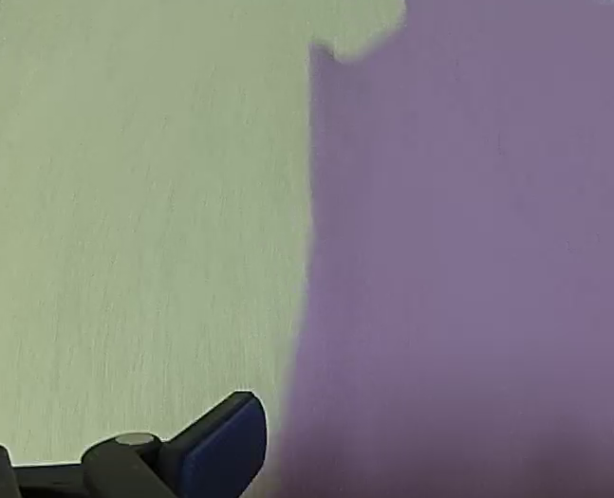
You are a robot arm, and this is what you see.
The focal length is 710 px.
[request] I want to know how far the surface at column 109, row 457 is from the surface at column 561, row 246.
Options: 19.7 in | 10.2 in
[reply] 10.2 in
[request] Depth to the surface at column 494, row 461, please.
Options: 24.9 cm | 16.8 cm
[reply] 24.9 cm
